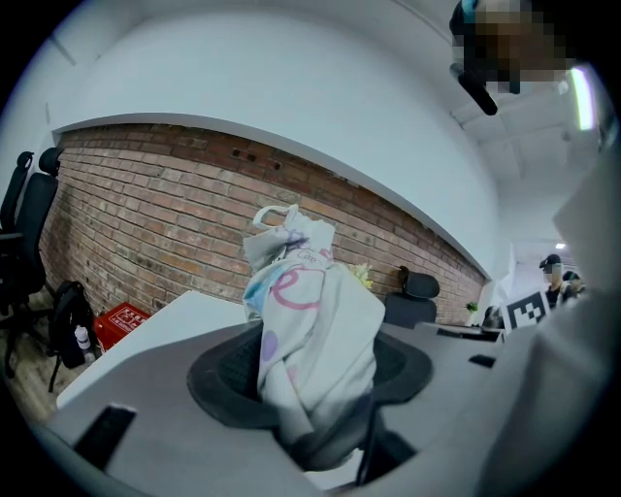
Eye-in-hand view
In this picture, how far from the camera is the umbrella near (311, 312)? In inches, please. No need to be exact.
Maybe 3 inches.

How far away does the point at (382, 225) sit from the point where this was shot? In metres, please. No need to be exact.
0.75 metres, roughly.

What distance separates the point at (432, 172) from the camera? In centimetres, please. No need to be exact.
67 centimetres.

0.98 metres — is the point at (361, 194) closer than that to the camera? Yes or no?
Yes

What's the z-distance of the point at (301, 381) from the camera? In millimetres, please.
That's 57 millimetres.

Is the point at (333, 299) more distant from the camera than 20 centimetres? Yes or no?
No

